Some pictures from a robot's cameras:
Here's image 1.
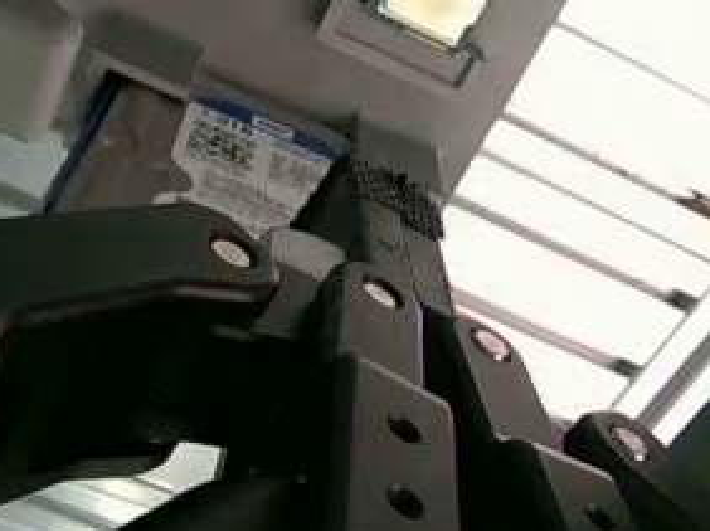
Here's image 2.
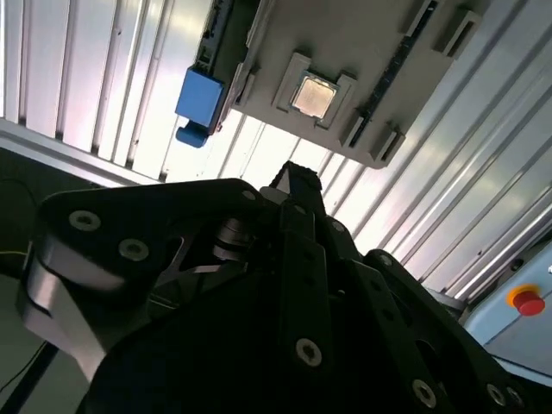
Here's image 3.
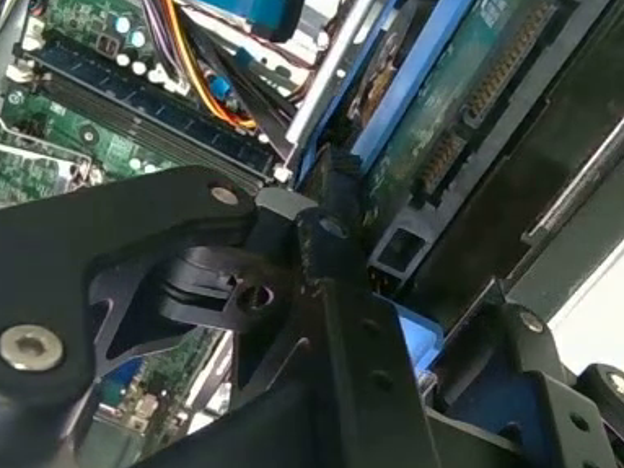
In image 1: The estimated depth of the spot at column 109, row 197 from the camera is 0.264 m.
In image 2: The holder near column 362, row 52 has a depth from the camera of 0.309 m.
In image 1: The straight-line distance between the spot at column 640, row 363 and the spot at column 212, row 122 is 0.223 m.
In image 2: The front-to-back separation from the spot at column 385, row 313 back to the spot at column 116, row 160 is 0.300 m.
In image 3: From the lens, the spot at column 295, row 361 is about 0.096 m away.
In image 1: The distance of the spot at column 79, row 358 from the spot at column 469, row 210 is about 0.311 m.
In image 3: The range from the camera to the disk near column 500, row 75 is 0.117 m.
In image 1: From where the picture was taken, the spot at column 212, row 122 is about 0.329 m away.
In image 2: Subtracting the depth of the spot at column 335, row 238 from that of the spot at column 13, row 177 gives 1.254 m.
